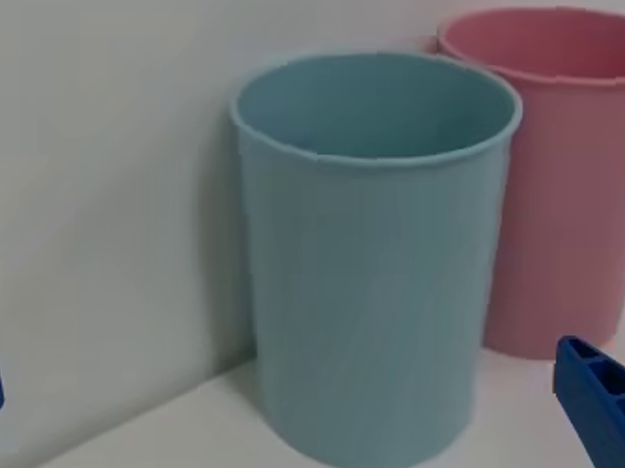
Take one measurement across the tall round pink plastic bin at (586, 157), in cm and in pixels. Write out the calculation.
Actual size ≈ 25.3 cm
Opposite edges: (559, 9), (610, 336)
Apparent size = √((610 − 559)² + (336 − 9)²) = 331 px
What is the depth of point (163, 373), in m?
0.51
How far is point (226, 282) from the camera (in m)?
0.52
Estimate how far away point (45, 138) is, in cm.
40.6
